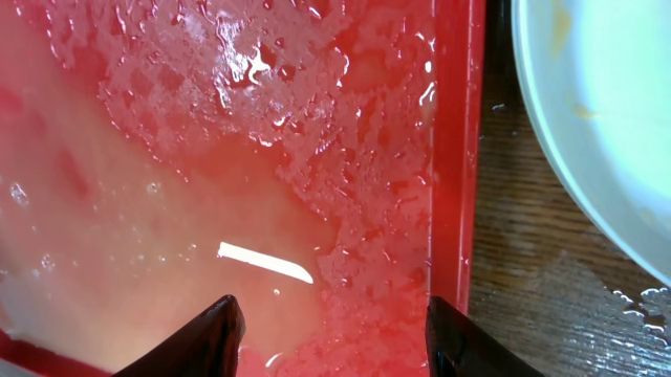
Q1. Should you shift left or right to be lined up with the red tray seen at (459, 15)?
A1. right

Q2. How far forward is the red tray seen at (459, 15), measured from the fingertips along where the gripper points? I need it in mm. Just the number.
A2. 43

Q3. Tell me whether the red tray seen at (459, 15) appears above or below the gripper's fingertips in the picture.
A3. above

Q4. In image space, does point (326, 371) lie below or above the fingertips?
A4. below

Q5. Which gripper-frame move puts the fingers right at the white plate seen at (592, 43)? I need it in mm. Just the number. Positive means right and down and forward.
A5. (+72, -69, +31)

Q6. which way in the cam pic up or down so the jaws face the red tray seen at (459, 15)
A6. up

